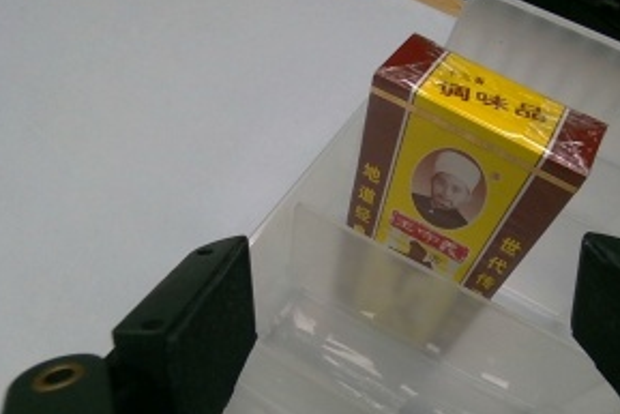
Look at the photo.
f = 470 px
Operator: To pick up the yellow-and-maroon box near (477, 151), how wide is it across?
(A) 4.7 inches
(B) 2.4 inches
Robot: B
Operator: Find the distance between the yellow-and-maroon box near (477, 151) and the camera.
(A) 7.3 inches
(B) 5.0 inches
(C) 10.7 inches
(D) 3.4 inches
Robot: B
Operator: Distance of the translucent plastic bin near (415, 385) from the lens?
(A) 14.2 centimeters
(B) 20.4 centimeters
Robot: B
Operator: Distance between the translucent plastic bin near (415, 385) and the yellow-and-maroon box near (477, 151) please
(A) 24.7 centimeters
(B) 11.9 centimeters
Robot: B
